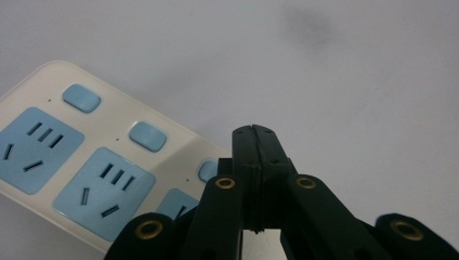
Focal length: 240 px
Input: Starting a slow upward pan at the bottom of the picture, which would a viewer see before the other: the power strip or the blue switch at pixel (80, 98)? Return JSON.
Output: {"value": "the power strip"}
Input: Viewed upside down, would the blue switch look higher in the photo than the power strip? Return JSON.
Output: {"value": "no"}
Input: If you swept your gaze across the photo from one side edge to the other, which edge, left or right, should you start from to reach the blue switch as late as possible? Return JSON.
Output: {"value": "right"}
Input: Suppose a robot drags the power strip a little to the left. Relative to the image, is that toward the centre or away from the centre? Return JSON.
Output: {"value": "away from the centre"}
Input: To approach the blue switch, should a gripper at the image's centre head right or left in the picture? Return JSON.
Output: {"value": "left"}
